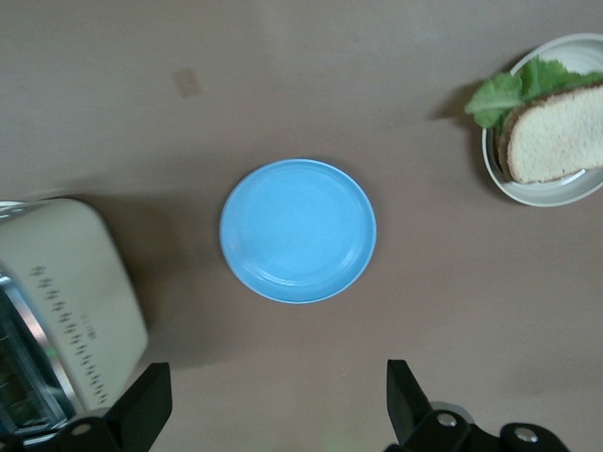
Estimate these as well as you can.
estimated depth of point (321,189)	18 inches
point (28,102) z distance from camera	17 inches
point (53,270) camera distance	14 inches
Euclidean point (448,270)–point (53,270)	19 inches
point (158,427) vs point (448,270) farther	point (448,270)
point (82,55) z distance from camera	16 inches
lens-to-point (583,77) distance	17 inches
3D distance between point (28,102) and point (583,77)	26 inches
